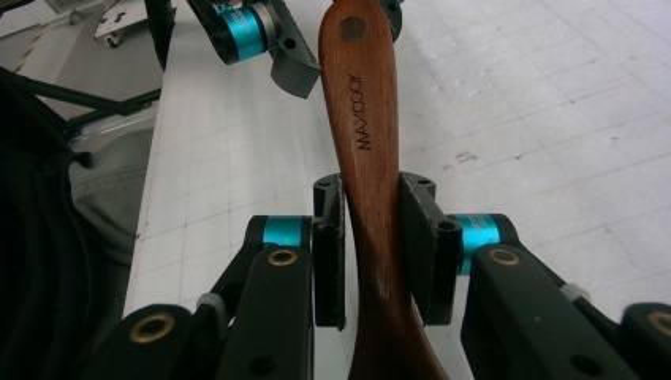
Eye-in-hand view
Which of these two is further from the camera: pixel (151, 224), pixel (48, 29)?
pixel (48, 29)
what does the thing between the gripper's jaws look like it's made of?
it looks like it's made of dark, reddish-brown wood.
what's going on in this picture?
a black robot gripper with bright blue parts is gripping a brown wooden utensil over a white surface with grid lines, and part of another gripper is at the top.
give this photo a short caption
robot gripper holding a wooden utensil
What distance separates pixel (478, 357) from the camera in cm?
6.8
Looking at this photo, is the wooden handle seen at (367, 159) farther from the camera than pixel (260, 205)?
no
